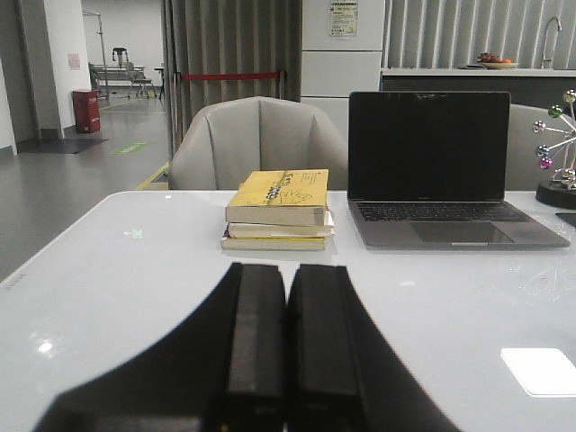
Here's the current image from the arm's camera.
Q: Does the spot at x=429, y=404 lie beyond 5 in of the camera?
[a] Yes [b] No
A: b
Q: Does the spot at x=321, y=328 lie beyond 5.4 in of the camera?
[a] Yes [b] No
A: b
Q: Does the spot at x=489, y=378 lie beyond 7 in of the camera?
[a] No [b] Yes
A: b
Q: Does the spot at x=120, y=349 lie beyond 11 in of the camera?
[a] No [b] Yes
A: b
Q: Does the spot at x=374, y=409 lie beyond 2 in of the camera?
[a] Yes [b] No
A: a
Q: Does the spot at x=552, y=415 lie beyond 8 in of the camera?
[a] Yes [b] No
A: a
